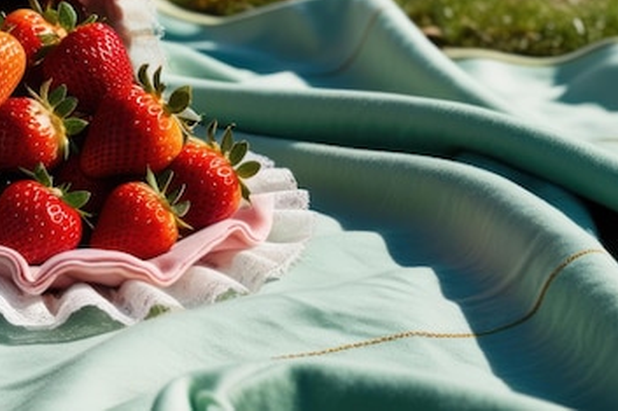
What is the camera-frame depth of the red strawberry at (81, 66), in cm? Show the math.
Edge pixels: (51, 86), (120, 37)
Real size across the line of sight: about 3.1 cm
Size in the image = sqrt((120 - 51)^2 + (86 - 37)^2) = 85 px
Focal length: about 1600 px
Depth = focal length * real size / size in the image = 1600 * 3.1 / 85 = 58.4 cm
